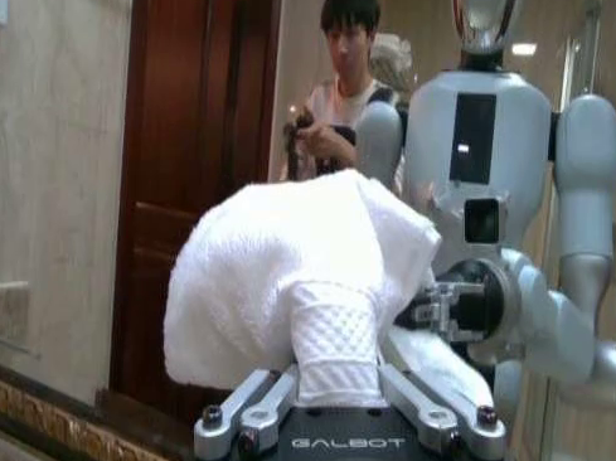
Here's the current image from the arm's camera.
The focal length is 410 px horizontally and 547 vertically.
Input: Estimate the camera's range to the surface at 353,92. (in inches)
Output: 55.8 in
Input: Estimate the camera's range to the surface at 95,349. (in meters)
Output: 1.109 m
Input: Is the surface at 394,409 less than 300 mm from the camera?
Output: yes
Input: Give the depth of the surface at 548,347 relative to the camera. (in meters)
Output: 0.566 m
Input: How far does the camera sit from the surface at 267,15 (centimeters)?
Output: 171.0 cm
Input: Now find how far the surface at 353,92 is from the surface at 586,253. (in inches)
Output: 35.0 in
